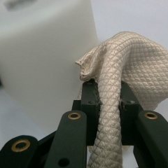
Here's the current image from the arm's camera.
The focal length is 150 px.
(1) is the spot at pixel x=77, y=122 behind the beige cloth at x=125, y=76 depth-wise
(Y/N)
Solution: N
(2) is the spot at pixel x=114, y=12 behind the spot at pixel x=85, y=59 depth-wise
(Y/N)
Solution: Y
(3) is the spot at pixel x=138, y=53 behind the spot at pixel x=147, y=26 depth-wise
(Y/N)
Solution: N
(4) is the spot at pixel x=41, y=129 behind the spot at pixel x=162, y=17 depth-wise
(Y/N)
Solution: N
